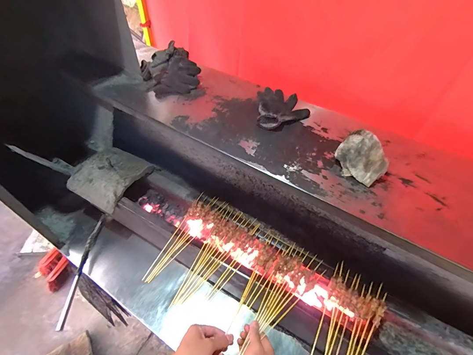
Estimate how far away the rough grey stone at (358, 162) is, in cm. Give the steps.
Endpoints: (345, 138), (378, 179)
Physical span ≈ 12.5 cm
Span in the image = sqrt((378 - 345)^2 + (179 - 138)^2) = 53 px
Focal length ≈ 250 px
Distance from the camera = focal length * physical span / span in the image = 250 * 12.5 / 53 = 59.0 cm
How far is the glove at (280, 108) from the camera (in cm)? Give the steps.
Endpoints: (258, 110), (310, 110)
Physical span ≈ 15.6 cm
Span in the image = 310 - 258 = 52 px
Distance from the camera = focal length * physical span / span in the image = 250 * 15.6 / 52 = 75.0 cm
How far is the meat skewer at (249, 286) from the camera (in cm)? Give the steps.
Endpoints: (263, 237), (228, 332)
Physical span ≈ 25.3 cm
Span in the image = sqrt((263 - 228)^2 + (332 - 237)^2) = 101 px
Distance from the camera = focal length * physical span / span in the image = 250 * 25.3 / 101 = 62.6 cm
